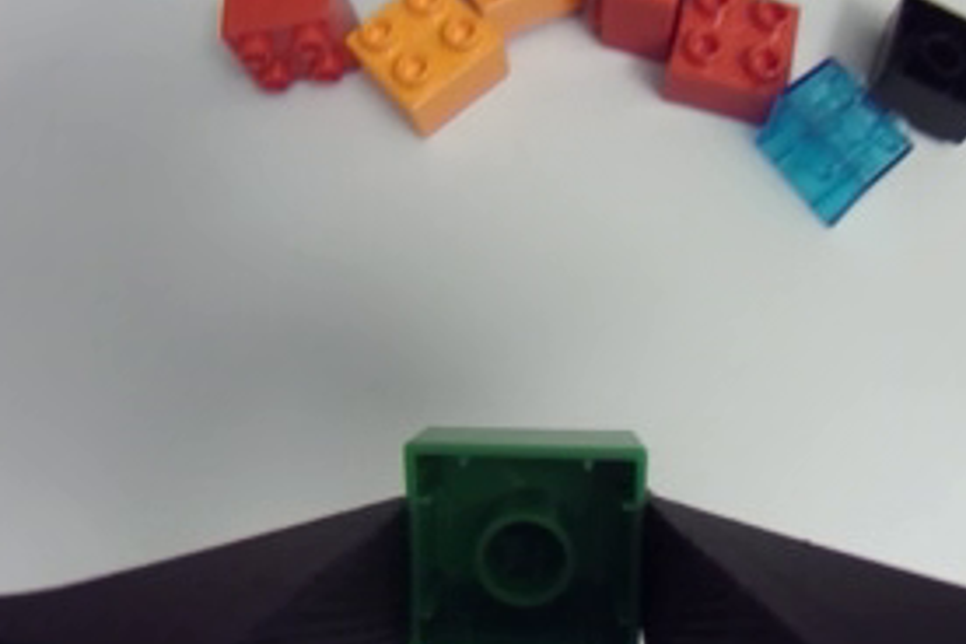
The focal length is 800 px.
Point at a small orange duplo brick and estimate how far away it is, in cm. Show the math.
Position in the image: (432, 47)
Edges: (384, 89), (477, 15)
Size in the image = sqrt((477 - 384)**2 + (89 - 15)**2) = 119 px
Actual size ~ 3.1 cm
Distance from the camera = focal length * actual size / size in the image = 800 * 3.1 / 119 = 20.8 cm
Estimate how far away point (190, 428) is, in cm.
20.2
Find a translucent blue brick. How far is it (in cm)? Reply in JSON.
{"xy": [834, 141], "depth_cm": 17.8}
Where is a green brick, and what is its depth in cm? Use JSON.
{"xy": [523, 498], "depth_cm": 9.7}
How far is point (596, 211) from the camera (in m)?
0.209
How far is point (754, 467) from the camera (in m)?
0.192
